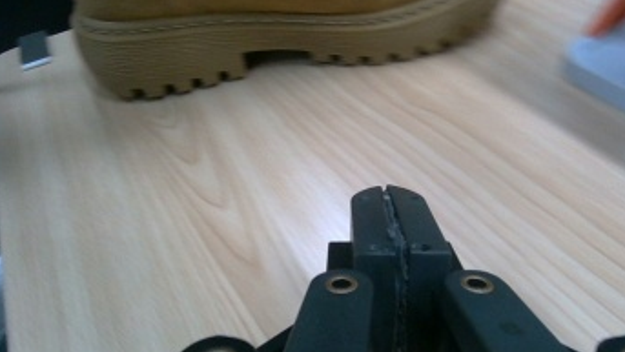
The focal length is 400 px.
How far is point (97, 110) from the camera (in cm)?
25.4
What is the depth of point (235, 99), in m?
0.249
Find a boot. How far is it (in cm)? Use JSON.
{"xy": [168, 30], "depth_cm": 22.7}
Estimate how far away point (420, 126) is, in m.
0.221
